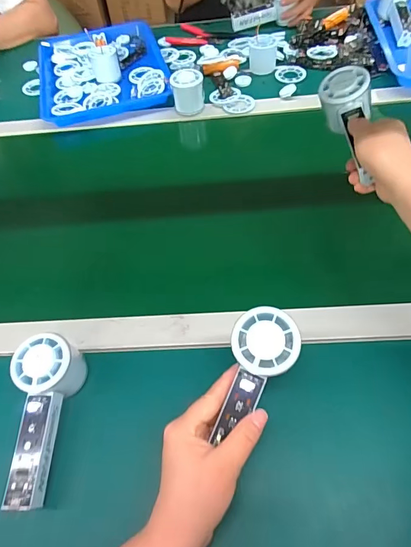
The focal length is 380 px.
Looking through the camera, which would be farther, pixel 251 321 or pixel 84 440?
pixel 84 440

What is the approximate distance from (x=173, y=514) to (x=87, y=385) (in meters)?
0.174

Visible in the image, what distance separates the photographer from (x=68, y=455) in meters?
0.372

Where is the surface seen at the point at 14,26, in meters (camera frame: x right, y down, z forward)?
(-0.446, -0.578, 0.871)

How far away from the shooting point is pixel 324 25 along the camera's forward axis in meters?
0.762

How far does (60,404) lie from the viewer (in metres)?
0.384

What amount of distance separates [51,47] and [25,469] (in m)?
0.862

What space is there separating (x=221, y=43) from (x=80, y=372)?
2.445ft

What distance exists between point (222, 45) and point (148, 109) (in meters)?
0.245

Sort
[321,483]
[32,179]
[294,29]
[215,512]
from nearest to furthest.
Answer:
[215,512] < [321,483] < [294,29] < [32,179]

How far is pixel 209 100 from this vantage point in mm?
694

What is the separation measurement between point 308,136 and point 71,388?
77.2 cm

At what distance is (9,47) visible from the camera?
2.903ft

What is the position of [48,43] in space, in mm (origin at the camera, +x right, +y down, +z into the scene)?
(-350, -514, 834)

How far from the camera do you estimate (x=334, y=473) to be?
1.167 ft

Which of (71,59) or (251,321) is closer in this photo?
(251,321)

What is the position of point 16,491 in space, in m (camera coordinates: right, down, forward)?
(-0.164, 0.190, 0.328)

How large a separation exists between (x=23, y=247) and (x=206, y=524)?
1651 mm

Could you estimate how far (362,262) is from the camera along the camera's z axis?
564 millimetres

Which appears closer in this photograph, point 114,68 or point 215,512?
point 215,512

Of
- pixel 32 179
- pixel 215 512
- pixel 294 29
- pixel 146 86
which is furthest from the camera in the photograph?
pixel 32 179

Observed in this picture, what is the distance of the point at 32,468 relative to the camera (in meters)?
0.337

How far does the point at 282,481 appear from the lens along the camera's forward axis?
35.0 centimetres
